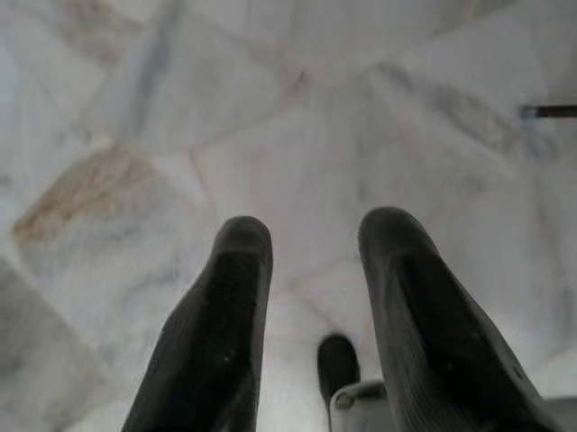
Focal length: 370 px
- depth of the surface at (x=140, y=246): 677 mm
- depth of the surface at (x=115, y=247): 678 mm
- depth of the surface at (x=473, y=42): 794 mm
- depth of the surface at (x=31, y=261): 680 mm
